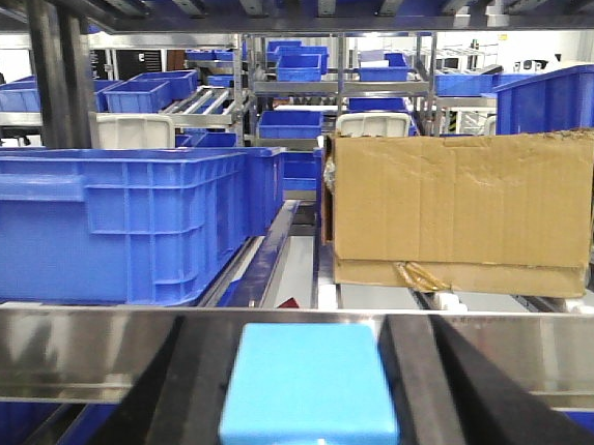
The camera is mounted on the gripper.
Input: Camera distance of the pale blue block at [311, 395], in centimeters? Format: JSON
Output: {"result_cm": 8.7}
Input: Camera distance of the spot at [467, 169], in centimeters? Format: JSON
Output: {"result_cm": 60.3}
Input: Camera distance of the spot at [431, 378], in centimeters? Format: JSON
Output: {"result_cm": 9.2}
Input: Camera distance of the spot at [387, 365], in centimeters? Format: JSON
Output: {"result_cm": 10.0}
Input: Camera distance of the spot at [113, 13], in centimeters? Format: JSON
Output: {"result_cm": 105.0}
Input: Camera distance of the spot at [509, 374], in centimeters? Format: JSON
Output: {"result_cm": 50.0}
